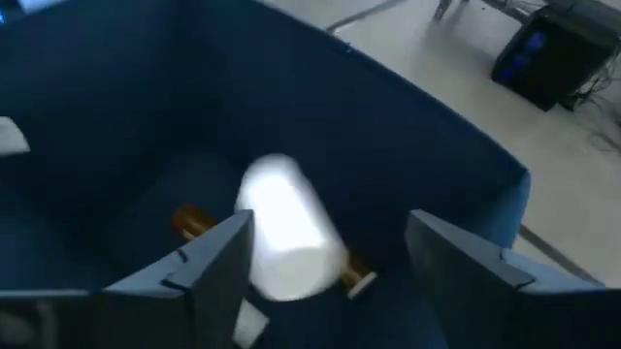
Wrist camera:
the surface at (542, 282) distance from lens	6 cm
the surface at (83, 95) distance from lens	31 cm
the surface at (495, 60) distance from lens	229 cm
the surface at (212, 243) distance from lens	8 cm
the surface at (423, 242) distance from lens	10 cm
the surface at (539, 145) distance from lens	186 cm
